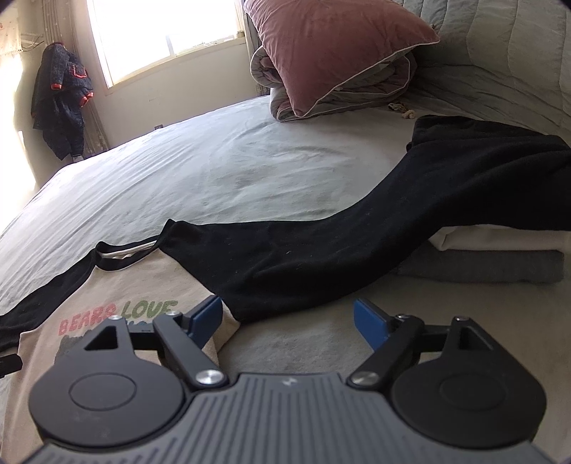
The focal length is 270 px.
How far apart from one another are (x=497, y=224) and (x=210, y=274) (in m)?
0.286

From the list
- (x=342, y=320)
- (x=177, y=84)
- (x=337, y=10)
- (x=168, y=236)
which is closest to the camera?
(x=342, y=320)

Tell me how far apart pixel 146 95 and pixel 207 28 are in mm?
831

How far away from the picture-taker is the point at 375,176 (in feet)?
1.235

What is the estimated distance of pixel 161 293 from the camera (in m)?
0.276

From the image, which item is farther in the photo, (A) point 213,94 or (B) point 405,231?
(A) point 213,94

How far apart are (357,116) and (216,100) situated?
187.3 centimetres

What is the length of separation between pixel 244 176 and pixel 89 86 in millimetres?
2413

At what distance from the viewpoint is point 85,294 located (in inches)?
11.68

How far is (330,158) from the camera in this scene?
45.3cm

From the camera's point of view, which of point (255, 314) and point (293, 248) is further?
point (293, 248)

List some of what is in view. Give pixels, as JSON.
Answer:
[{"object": "padded headboard", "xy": [517, 53]}, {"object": "dark jacket", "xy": [61, 104]}]

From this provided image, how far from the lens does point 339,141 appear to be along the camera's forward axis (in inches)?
20.01

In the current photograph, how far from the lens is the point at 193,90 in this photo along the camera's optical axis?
2.000m

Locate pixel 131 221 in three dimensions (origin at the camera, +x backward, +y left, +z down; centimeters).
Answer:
(-44.3, 29.6, -3.0)

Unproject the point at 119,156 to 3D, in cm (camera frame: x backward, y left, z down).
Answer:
(-99.7, 76.5, -36.9)

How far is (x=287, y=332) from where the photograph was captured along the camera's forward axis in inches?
8.47

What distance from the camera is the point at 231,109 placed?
1.151 m
